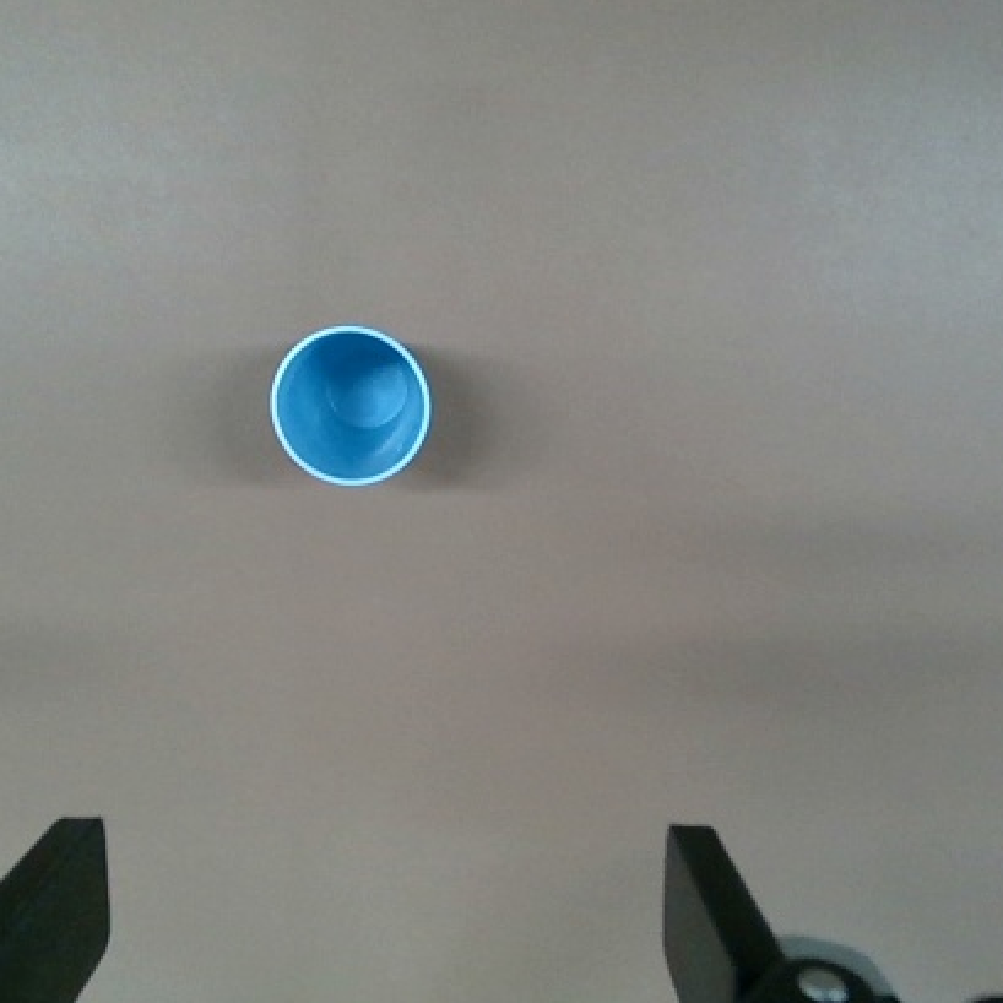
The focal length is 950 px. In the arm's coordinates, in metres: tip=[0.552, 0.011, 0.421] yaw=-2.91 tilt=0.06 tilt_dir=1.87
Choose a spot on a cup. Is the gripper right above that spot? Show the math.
Cup: pixel (349, 391)
Going straight down, the gripper lands at: (429, 474)
Error right in the picture ≈ -0.047 m
Error up in the picture ≈ 0.051 m
Picture right, in the arm's axes = (cos(yaw), sin(yaw)) = (cos(-2.91), sin(-2.91)) = (-0.973, -0.230)
Picture up, in the arm's axes = (-sin(yaw), cos(yaw)) = (0.230, -0.973)
Move = error right × picture right + error up × picture up = -0.047 × (-0.973, -0.230) + 0.051 × (0.230, -0.973) = (0.057, -0.039) m
New position = tip + move = (0.552, 0.011) + (0.057, -0.039) = (0.609, -0.028) m
Distance to move = √(0.057² + (-0.039)²) = 0.069 m
Lined up (within 0.02 m)? 0.069 ≥ 0.02, so no
